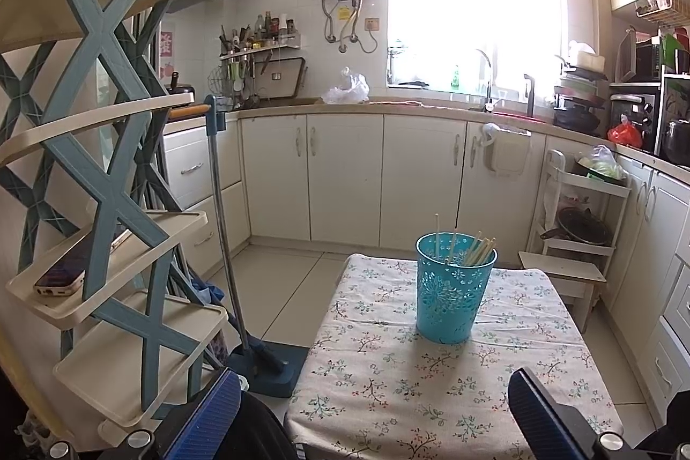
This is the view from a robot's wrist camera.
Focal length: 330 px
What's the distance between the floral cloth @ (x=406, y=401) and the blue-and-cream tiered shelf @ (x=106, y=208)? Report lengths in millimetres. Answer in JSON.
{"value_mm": 433}
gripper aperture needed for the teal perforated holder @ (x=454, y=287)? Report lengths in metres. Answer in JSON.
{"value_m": 0.110}
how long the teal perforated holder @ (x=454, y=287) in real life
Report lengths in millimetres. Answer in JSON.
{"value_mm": 196}
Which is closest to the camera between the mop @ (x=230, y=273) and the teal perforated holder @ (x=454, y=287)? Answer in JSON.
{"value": "teal perforated holder"}
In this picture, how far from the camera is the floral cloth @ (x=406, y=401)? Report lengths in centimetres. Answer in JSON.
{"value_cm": 43.8}
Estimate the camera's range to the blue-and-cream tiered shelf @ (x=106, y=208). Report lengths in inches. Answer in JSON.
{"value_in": 8.9}
